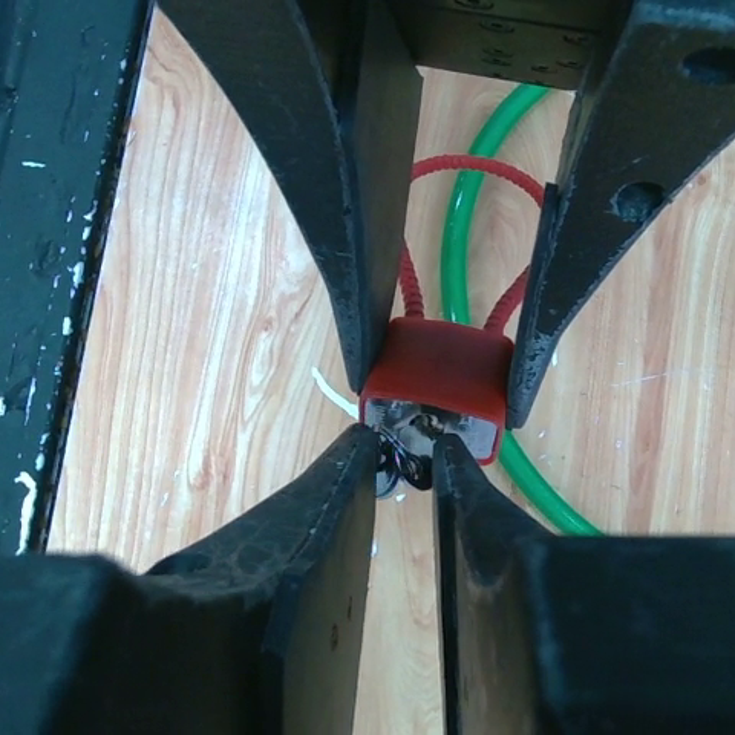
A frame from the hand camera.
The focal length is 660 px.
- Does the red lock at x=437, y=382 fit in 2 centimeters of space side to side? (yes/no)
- no
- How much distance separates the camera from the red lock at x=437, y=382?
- It's about 5.9 inches away.
